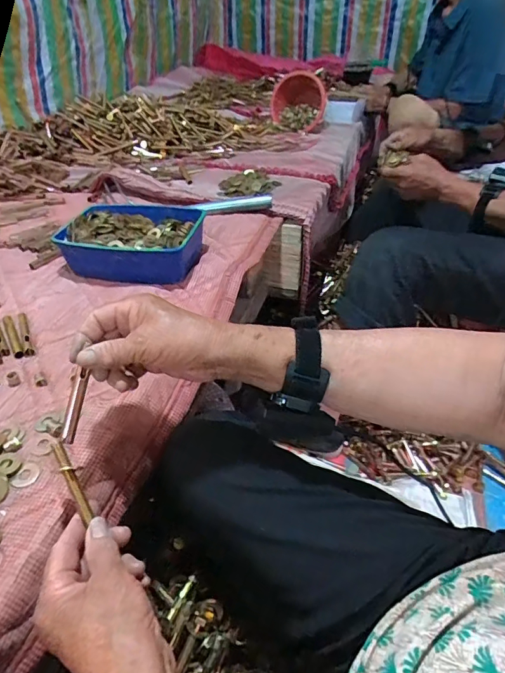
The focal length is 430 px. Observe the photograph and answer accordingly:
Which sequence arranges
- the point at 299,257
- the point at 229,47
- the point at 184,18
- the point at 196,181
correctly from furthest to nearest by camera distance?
the point at 229,47, the point at 184,18, the point at 196,181, the point at 299,257

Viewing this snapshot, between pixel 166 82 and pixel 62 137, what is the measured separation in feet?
3.17

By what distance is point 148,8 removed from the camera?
1656 millimetres

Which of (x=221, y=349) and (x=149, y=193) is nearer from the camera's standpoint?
(x=221, y=349)

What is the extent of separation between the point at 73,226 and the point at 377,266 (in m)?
0.52

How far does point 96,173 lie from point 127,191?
16.6 cm

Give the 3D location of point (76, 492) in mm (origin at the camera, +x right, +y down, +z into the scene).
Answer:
(-139, 123, 341)

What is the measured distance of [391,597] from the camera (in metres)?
0.36

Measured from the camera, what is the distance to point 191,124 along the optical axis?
115.9 centimetres

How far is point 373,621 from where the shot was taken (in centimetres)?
35.9

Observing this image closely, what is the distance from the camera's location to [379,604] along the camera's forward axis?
0.36 meters

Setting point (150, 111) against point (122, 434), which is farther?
point (150, 111)

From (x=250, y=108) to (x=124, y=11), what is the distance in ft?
1.88

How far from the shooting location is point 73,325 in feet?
1.83

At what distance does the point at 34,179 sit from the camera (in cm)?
91.6

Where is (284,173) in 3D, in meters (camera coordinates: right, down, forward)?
(0.075, -0.385, 1.010)

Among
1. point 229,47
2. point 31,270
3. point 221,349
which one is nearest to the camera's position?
point 221,349

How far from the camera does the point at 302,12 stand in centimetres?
204.5

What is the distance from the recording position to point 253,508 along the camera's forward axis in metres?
0.40

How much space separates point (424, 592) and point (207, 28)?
2.56 meters

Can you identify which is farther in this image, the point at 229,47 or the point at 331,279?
the point at 229,47

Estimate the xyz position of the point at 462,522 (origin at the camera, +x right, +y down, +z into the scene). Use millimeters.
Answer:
(425, 378, 895)

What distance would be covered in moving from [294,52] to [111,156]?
5.624 ft
